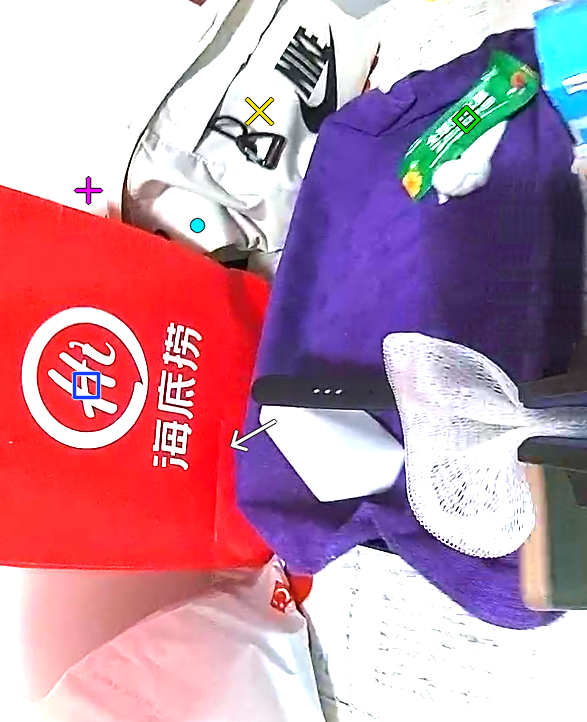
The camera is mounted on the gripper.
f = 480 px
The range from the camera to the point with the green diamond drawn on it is 29.2 centimeters.
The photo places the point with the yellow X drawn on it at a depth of 36.3 centimeters.
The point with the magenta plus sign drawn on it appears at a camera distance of 43.4 centimeters.
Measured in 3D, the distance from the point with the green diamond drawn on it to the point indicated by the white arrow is 28.2 centimeters.
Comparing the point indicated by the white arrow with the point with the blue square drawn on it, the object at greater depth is the point indicated by the white arrow.
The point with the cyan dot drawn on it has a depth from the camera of 38.1 centimeters.
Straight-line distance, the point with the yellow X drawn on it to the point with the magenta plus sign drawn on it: 19.0 centimeters.
